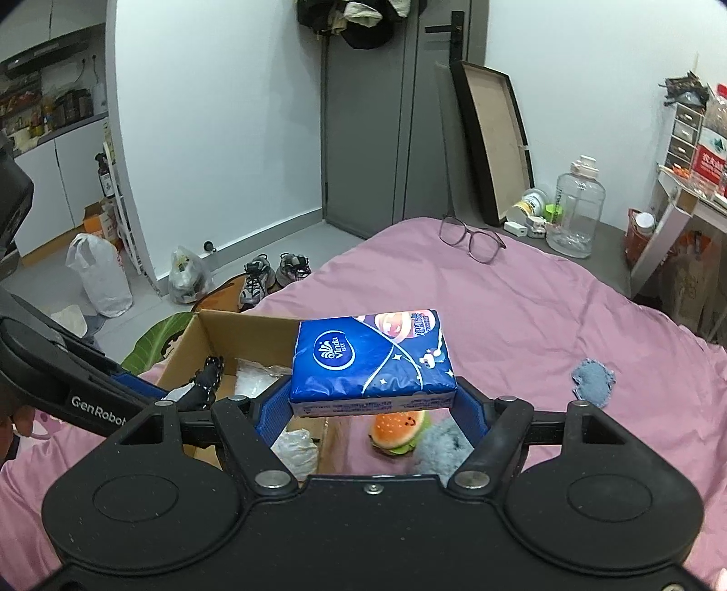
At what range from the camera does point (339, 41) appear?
3.896 ft

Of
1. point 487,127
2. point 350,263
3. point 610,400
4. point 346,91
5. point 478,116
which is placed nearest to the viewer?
point 610,400

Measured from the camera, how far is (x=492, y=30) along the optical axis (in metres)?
0.801

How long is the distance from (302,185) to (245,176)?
33.6 centimetres

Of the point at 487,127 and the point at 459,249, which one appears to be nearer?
the point at 459,249

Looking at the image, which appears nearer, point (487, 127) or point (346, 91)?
point (487, 127)

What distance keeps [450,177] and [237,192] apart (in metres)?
0.985

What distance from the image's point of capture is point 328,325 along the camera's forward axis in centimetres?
15.1

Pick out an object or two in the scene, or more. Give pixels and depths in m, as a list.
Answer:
- blue Vinda tissue pack [373,358]: 0.135 m
- burger plush [397,430]: 0.293 m
- box [255,325]: 0.317 m

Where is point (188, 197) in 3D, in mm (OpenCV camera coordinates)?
(-734, -407, 1159)

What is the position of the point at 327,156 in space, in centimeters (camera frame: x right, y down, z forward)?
(-23.1, -71.5, 158.4)

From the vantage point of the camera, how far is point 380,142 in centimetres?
134.0

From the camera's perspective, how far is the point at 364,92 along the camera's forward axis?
1.261 metres

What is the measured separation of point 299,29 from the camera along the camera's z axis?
43.63 inches

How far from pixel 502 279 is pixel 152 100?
4.060 ft

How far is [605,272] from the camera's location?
632mm

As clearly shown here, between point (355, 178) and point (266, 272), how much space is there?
648mm

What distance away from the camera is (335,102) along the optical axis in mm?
1387
